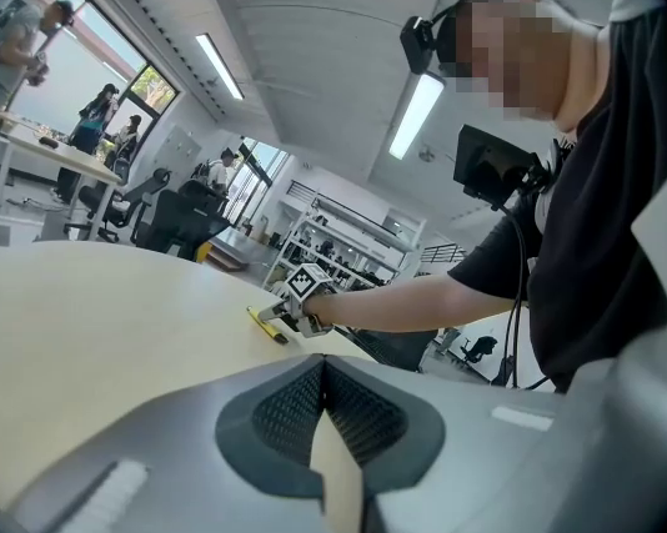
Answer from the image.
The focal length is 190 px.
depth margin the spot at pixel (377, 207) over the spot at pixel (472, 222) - 2.53 meters
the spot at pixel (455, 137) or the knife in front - the knife
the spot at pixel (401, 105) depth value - 1.55 meters
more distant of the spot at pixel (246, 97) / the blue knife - not in view
